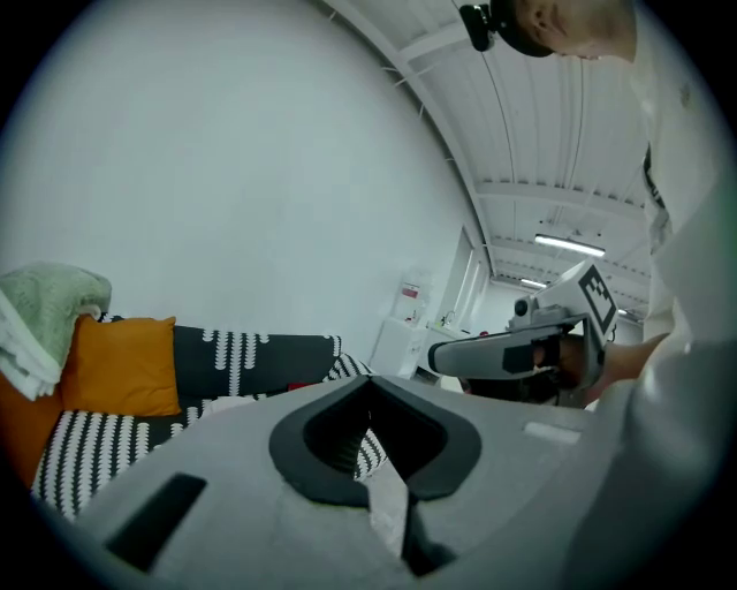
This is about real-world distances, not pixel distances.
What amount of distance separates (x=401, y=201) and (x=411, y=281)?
667 millimetres

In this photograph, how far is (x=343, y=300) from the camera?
1.150m

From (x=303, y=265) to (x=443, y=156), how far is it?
200.8cm

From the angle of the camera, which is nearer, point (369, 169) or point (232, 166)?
point (232, 166)

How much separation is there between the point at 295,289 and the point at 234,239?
1.291 ft

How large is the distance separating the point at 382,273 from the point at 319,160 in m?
0.885

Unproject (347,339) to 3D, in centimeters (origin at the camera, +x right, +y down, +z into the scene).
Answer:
(-16.1, 34.9, 125.0)

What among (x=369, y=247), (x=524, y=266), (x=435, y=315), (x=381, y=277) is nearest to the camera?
(x=369, y=247)

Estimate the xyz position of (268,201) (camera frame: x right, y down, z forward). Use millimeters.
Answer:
(-468, -426, 696)

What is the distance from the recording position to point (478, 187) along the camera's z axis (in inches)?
77.63

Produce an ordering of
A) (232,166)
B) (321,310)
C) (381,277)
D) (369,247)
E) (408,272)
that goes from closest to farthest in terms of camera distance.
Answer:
(232,166), (321,310), (369,247), (381,277), (408,272)

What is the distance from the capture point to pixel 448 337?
197.4 centimetres

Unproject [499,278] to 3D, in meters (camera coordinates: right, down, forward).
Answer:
(4.261, -0.451, 4.940)

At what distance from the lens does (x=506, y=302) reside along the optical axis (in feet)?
15.684

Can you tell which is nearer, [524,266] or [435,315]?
[435,315]

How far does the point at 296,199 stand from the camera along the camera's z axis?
0.785m

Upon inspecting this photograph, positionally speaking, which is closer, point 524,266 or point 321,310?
point 321,310

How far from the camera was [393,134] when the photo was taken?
3.503 ft

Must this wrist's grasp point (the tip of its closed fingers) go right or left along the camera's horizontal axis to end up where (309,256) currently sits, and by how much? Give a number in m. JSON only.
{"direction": "left", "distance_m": 0.334}

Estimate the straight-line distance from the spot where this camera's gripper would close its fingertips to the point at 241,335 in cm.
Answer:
87.5

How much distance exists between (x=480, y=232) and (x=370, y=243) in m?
3.297

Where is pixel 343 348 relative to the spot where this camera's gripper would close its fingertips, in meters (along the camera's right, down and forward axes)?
(-0.195, 0.365, 1.136)

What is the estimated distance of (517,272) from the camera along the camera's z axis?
158.73 inches

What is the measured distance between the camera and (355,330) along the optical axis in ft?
4.223

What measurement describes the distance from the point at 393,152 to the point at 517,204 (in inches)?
88.22

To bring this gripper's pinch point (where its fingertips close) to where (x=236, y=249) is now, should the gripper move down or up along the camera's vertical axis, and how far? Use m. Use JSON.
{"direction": "up", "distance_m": 0.242}

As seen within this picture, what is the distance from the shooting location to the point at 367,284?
1.274m
